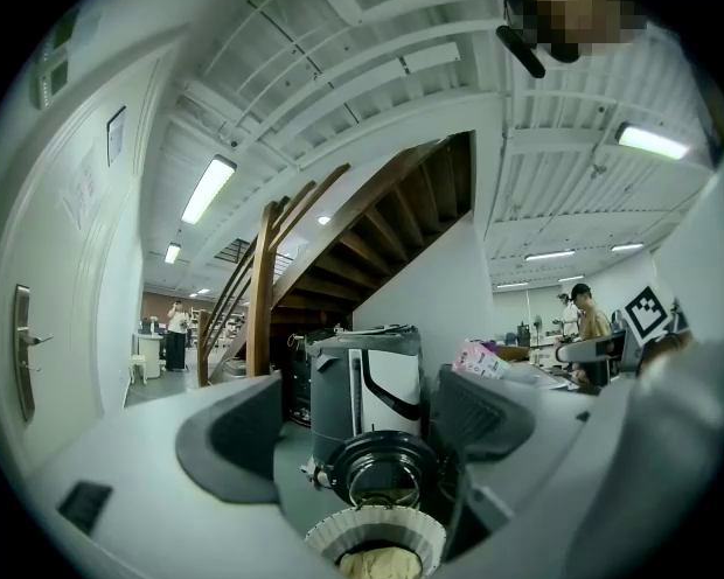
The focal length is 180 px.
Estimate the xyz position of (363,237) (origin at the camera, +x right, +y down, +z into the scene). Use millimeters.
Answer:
(16, -473, 1553)

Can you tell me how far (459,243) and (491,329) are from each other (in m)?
1.080

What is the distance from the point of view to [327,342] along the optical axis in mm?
1040

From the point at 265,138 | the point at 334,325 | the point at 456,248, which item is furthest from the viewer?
the point at 334,325

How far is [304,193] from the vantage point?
1.384 metres

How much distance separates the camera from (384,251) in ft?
6.067

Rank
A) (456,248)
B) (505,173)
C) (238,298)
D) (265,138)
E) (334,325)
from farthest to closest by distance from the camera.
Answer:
(334,325) → (456,248) → (238,298) → (505,173) → (265,138)

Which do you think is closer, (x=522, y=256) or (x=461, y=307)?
(x=461, y=307)

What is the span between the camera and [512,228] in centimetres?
223.4

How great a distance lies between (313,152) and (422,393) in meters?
1.919

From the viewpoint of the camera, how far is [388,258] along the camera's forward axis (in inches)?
81.24

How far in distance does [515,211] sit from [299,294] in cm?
304.6

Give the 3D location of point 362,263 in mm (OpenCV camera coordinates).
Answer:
(6, -269, 1778)

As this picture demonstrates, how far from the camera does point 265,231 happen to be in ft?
4.801

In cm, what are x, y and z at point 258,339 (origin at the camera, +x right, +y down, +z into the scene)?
(-85.1, 41.1, 130.0)

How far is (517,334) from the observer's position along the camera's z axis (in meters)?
4.500

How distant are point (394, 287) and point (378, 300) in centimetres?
26.1

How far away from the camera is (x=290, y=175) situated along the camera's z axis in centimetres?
132.4

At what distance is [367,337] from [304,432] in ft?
4.483

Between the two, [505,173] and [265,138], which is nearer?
[265,138]

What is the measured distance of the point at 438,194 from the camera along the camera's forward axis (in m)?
1.523

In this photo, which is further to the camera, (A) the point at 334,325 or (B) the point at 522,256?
(B) the point at 522,256

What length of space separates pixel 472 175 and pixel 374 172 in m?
0.994
